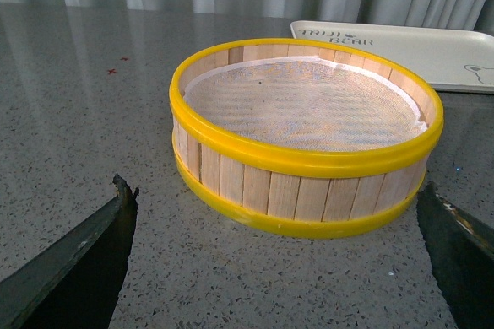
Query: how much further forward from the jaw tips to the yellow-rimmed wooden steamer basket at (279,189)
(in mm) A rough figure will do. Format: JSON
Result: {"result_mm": 83}
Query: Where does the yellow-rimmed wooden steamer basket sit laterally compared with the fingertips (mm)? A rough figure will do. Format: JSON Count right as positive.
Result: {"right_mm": 13}
